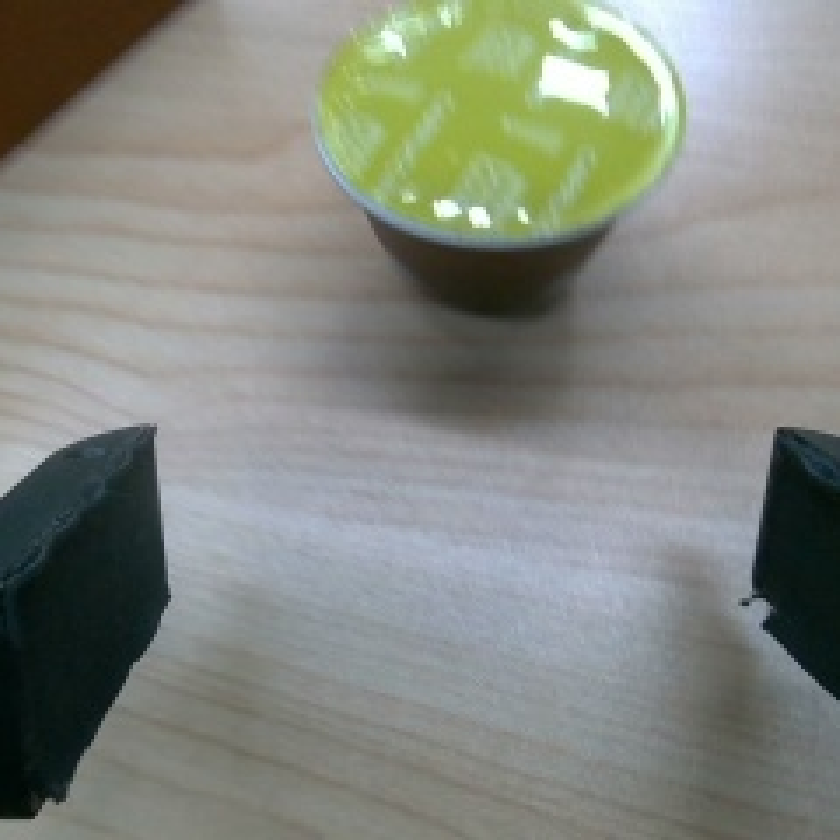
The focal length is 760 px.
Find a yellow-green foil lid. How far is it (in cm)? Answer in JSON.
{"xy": [505, 110], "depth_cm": 10.8}
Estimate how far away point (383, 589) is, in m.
0.114
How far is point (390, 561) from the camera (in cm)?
11.6
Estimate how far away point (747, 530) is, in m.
0.115
